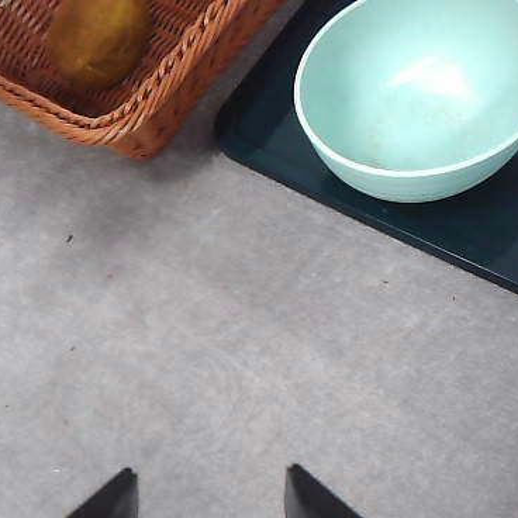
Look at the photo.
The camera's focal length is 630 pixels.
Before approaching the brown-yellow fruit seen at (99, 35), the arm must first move 6.8 cm to the left and 10.3 cm up.
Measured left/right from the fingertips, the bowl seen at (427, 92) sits 12.4 cm to the right.
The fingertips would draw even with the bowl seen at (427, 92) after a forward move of 28.3 cm.
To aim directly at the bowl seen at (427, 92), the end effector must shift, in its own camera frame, up.
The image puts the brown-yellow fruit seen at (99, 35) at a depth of 39.7 cm.
